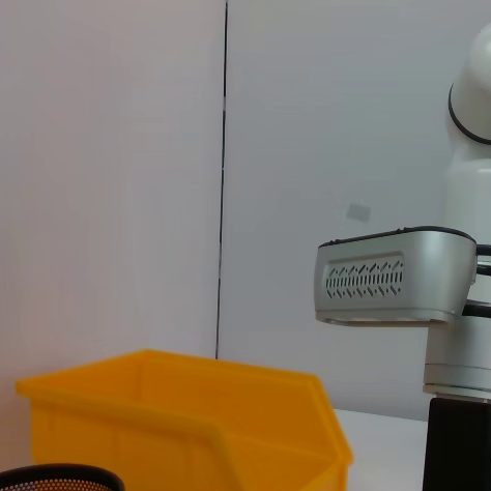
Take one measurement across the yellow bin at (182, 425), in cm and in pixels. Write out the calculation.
Physical span ≈ 22.6 cm
Edges: (32, 423), (338, 423)
Span in pixels = 338 - 32 = 306 px
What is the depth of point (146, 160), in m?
0.710
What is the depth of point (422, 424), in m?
0.775
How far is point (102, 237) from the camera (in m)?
0.639
